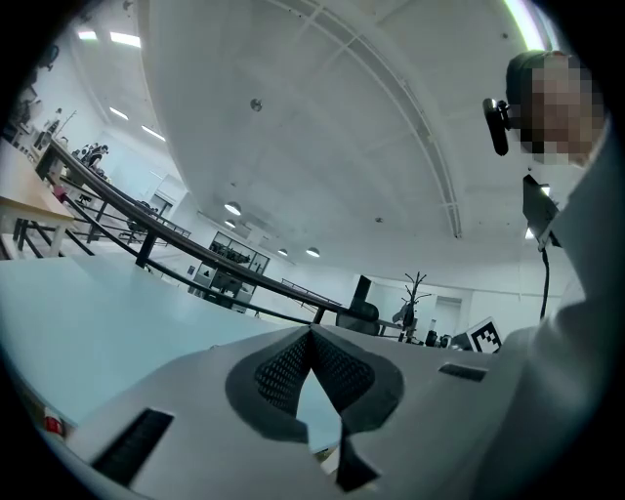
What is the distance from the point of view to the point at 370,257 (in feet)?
16.492

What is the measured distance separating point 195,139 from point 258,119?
1307 millimetres

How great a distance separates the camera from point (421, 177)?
2183 millimetres

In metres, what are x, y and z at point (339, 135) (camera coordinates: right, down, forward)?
(0.466, -2.029, 2.209)

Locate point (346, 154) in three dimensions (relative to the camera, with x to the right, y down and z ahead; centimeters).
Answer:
(63.4, -181.9, 250.6)

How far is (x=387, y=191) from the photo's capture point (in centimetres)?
283.7

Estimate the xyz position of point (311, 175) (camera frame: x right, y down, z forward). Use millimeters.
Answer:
(-46, -1750, 3250)

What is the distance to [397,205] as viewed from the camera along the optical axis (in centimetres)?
299.7

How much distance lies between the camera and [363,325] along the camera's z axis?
1296 mm

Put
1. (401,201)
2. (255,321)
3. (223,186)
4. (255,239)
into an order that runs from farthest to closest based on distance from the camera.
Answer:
(255,239) > (223,186) > (401,201) > (255,321)

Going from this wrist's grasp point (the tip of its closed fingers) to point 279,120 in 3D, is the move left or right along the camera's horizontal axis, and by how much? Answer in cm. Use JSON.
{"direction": "left", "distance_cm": 64.5}

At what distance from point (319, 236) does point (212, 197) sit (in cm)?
448.8

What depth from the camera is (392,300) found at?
489.1 centimetres

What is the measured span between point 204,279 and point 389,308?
8.126 metres

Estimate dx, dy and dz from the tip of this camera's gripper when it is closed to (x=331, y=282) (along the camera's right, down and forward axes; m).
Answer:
(0.735, 1.276, 5.692)

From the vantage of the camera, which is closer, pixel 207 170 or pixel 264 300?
pixel 207 170

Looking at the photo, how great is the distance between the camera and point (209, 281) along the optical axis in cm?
627.6

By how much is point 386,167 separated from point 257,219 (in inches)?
204.38

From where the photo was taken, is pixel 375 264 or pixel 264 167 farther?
pixel 375 264

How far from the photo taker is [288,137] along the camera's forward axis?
2561 mm

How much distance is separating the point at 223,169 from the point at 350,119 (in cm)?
382.5

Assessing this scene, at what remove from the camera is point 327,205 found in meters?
3.943

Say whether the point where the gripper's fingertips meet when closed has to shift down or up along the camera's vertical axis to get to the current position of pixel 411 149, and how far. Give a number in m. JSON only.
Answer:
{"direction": "up", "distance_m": 1.673}

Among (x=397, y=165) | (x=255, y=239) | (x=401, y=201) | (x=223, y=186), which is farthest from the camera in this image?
(x=255, y=239)

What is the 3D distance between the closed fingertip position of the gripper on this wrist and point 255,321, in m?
0.898

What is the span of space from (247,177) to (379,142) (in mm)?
3584

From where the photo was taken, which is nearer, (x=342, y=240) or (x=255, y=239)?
(x=342, y=240)
